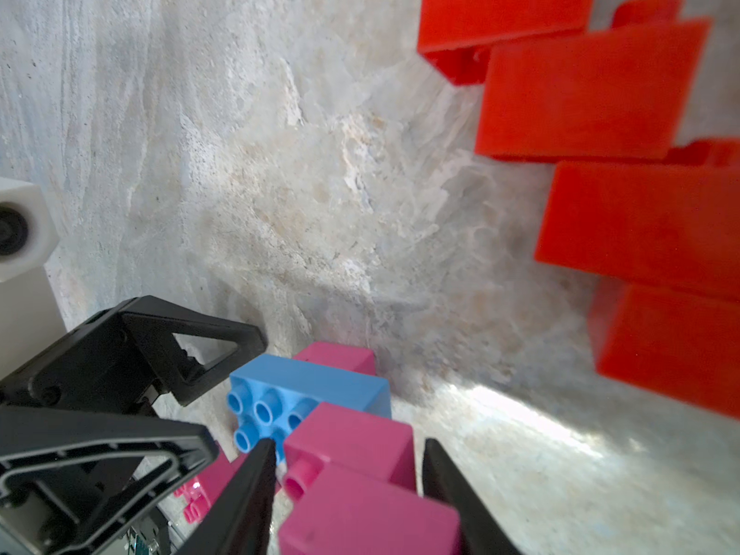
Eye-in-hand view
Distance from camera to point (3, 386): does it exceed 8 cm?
Yes.

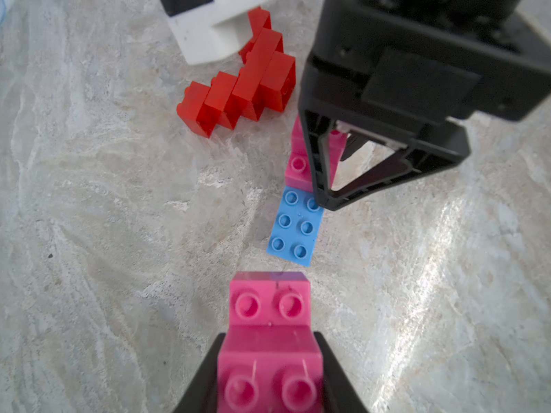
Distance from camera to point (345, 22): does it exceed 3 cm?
Yes.

